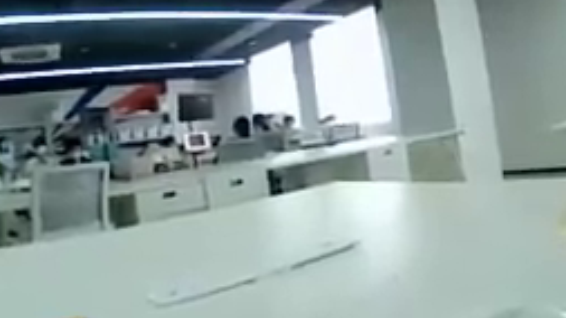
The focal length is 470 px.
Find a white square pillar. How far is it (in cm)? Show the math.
Position in the image: (439, 81)
Opposite edges: (390, 72), (483, 59)
Size in the image = √((483 − 390)² + (72 − 59)²) = 94 px
Actual size ≈ 102.1 cm
Depth = focal length × actual size ÷ size in the image = 470 × 102.1 ÷ 94 = 510.5 cm
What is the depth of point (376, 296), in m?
0.446
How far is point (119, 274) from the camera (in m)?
0.616
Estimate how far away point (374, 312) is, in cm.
40.4
